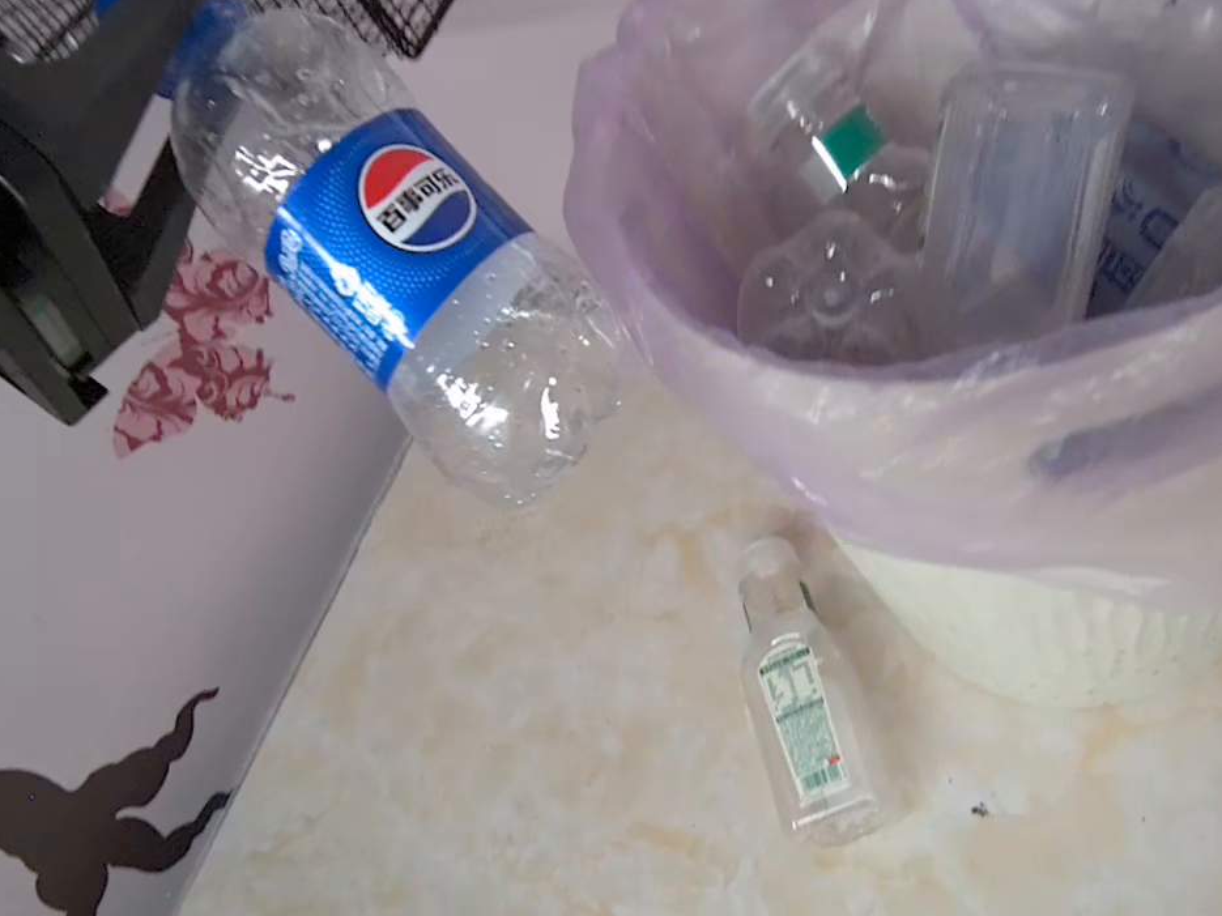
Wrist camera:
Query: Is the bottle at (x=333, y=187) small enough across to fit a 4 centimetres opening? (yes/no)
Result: no
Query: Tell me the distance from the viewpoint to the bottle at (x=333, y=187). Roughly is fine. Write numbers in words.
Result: twenty-one centimetres
